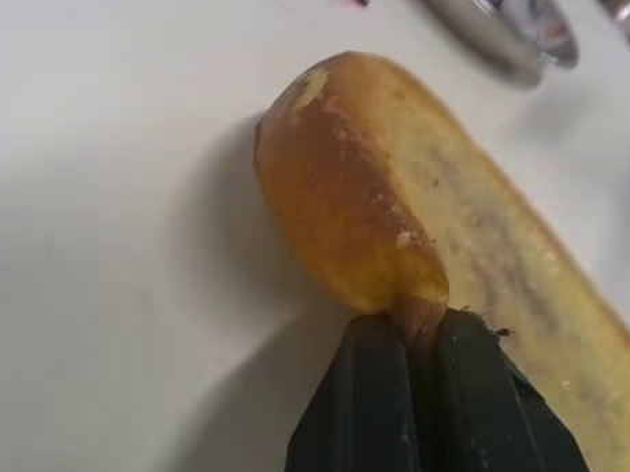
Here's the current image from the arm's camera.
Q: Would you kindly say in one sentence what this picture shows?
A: A dark two-fingered gripper is at a browned, yellowish food item that looks like bread or a cooked banana, on a pale surface.
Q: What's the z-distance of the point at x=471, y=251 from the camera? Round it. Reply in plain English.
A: Looking through the camera, the point at x=471, y=251 is about 13 cm away.
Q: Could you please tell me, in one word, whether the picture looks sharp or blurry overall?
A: Blurry
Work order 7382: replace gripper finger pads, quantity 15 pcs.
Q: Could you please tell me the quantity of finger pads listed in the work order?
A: 15 pcs
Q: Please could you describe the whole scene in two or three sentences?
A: A golden-brown piece of food with a paler, speckled long side lies across a whitish surface, with the black tips of a gripper at its near end. A shiny metallic object is partly visible near the top right corner. Soft shadows fall on the surface to the left of the food.
